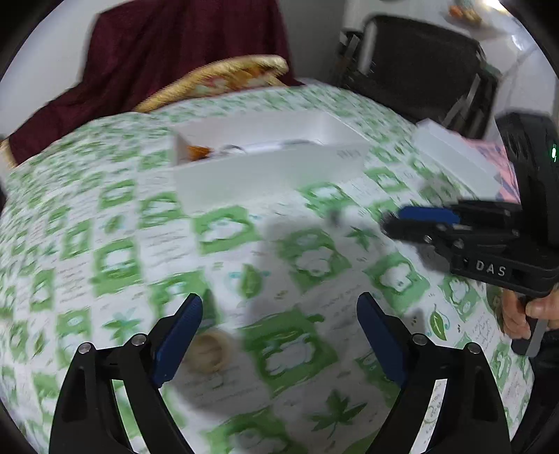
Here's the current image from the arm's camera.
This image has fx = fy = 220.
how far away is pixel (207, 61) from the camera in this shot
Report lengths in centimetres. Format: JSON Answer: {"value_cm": 32.4}
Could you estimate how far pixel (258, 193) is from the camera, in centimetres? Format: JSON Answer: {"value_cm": 18.1}
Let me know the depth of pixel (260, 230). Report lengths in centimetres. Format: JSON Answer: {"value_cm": 15.9}
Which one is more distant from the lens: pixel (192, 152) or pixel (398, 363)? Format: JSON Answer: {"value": "pixel (192, 152)"}
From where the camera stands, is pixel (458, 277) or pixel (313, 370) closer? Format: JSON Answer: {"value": "pixel (313, 370)"}
